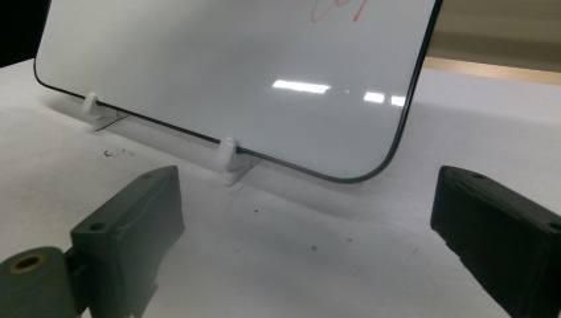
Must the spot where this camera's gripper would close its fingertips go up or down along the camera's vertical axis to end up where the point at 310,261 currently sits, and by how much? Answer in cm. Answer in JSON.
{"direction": "down", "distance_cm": 5.1}

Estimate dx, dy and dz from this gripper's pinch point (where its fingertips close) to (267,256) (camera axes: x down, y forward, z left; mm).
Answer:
(50, 53, 16)

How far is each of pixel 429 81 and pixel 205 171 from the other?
0.265 metres

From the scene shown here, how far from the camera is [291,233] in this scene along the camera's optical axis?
6.96 inches

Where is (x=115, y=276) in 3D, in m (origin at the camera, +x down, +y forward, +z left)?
(0.025, 0.062, 0.035)

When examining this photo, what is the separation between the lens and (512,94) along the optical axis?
0.959ft

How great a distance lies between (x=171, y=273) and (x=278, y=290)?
6.1 cm

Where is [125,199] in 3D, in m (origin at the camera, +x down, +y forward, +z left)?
(0.010, 0.073, 0.039)

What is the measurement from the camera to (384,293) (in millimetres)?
145

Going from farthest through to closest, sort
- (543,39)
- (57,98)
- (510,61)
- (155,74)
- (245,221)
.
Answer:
1. (510,61)
2. (543,39)
3. (57,98)
4. (155,74)
5. (245,221)

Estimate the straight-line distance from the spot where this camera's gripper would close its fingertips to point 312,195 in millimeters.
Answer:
91

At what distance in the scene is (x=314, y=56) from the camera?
18.3 centimetres

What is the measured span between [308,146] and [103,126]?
0.223 m

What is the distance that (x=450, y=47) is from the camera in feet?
4.222

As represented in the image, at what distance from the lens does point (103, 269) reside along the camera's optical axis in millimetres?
61

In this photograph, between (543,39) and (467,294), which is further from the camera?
(543,39)

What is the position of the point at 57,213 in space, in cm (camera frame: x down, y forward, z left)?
(3.9, 20.0, 15.6)

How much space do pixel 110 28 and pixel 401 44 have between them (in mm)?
258

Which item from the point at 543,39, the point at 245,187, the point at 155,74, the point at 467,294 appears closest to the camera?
the point at 467,294

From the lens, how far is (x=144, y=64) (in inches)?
9.64

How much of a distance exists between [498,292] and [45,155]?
0.324 metres

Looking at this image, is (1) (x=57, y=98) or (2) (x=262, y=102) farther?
(1) (x=57, y=98)

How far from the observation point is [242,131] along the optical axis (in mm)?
200

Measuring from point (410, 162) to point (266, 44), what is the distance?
139 millimetres

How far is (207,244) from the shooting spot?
0.174m

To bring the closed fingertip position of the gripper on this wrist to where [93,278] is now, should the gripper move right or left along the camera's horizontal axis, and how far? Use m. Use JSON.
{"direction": "left", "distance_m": 0.050}
